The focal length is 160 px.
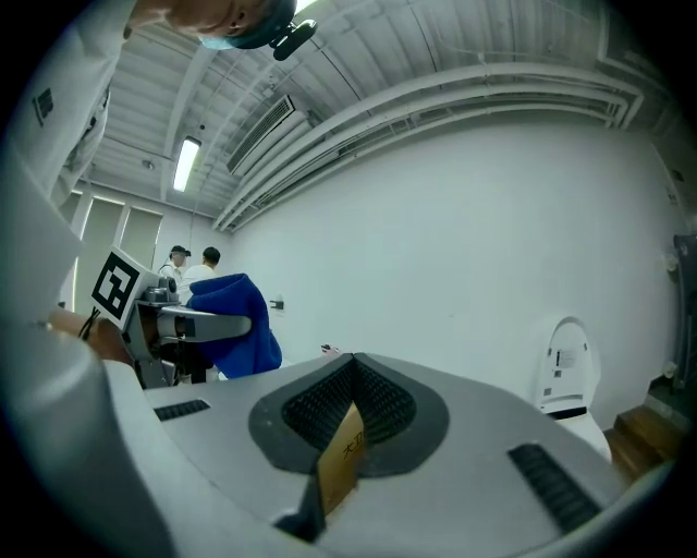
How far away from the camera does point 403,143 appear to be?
1.249 metres

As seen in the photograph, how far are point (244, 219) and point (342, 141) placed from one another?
266.8 cm

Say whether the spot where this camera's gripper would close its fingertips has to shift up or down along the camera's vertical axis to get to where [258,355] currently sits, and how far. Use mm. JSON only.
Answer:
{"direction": "down", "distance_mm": 50}

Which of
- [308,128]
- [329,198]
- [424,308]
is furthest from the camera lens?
[329,198]

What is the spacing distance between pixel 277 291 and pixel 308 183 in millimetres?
1386

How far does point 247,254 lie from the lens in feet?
8.635

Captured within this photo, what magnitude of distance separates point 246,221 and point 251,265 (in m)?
0.954

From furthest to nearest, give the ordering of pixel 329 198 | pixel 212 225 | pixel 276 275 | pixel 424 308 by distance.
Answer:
1. pixel 212 225
2. pixel 276 275
3. pixel 329 198
4. pixel 424 308

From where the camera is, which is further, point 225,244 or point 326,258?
point 225,244

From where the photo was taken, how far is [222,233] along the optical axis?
3.093 m

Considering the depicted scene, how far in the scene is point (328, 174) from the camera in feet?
5.672

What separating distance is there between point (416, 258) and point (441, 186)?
0.585 m

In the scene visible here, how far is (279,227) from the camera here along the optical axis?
6.976ft

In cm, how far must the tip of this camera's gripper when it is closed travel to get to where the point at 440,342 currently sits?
107.9

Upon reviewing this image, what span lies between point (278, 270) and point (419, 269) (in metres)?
1.683

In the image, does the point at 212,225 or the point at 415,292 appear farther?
the point at 212,225

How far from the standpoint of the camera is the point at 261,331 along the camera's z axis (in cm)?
18.5

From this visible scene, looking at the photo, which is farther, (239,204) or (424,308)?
(239,204)

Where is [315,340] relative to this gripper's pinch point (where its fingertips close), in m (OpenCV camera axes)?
(-0.345, 0.594, 1.407)

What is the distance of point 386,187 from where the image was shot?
4.268 feet

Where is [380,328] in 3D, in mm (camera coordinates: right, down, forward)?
(219, 406, 1178)

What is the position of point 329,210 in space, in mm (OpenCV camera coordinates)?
(-227, -657, 1624)

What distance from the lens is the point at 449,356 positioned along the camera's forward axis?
88.4 centimetres

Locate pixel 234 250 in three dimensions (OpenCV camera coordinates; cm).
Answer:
(-250.9, -52.0, 307.4)

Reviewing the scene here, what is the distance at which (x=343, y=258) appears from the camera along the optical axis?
4.751 feet

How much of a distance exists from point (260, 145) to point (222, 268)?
2712 millimetres

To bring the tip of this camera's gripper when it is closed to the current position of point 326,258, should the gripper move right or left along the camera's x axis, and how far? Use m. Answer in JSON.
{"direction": "left", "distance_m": 0.236}
